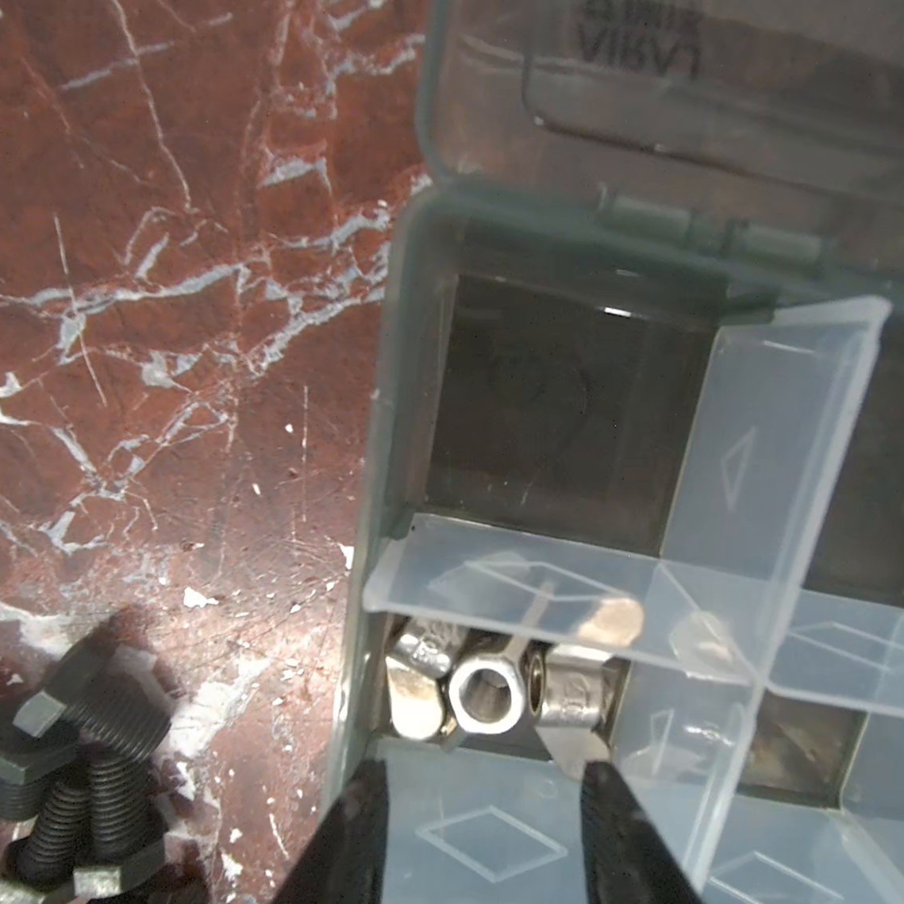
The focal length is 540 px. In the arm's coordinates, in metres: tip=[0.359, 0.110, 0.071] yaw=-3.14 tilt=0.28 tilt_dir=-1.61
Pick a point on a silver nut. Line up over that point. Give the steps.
Silver nut: pixel (485, 698)
Spot straight below the gripper: (481, 672)
Gap right in the image: about 0.001 m
Gap up in the image: about -0.009 m
Image right, in the arm's axes = (cos(yaw), sin(yaw)) = (cos(-3.14), sin(-3.14)) = (-1.000, -0.002)
Image up, in the arm's axes = (-sin(yaw), cos(yaw)) = (0.002, -1.000)
Move = gap right * image right + gap up * image up = 0.001 * (-1.000, -0.002) + (-0.009) * (0.002, -1.000) = (-0.001, 0.009) m
Target = tip + move = (0.359, 0.110) + (-0.001, 0.009) = (0.358, 0.119) m
Length of the move = sqrt((-0.001)^2 + 0.009^2) = 0.009 m
Lined up already (within 0.02 m)? 0.009 < 0.02, so yes
